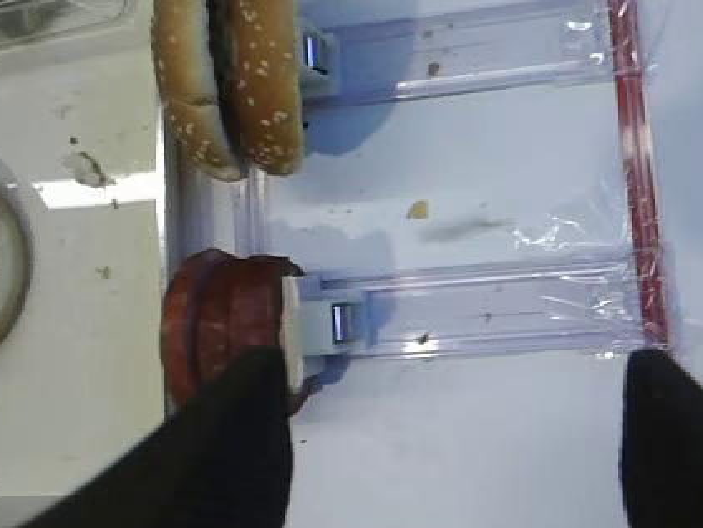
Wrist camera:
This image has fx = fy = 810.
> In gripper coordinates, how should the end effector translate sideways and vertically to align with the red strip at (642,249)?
2.9 inches right, 2.5 inches down
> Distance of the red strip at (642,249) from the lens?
About 12.4 inches
